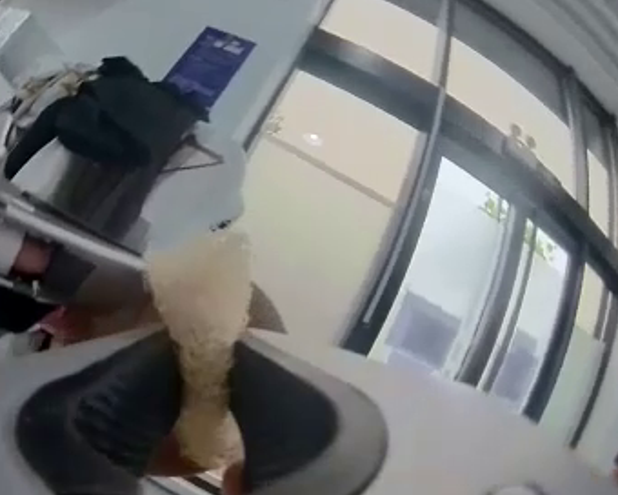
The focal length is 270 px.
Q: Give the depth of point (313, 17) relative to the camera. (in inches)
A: 51.8 in
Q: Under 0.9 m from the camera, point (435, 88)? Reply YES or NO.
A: NO
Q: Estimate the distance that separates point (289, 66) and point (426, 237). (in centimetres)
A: 122.4 cm
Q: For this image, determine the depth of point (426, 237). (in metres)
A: 1.594 m
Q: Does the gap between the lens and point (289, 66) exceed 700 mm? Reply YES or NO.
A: YES
